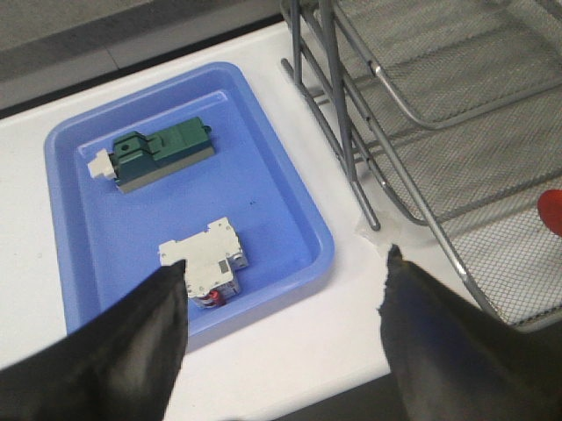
[request] What's the difference between how far the green-topped rectangular block at (157, 152) is and how far the small white block at (207, 260) is from the camera? Give it in inches. A rough figure will do. Leave out the unit.
[reply] 3
[request] How far apart are the flat blue plastic tray at (320, 251) and the green-topped rectangular block at (157, 152) in real space, point to point? Give it in inches. A rough figure will do. Leave out the unit.
[reply] 9
[request] Please give distance of the point at (141, 14) from the small white block at (207, 260). Give it in inches. A rough figure will do. Leave out the unit.
[reply] 14
[request] Could you estimate how far the flat blue plastic tray at (320, 251) is from the camera? Give it in inches. A rough figure will do. Leave out the unit.
[reply] 16
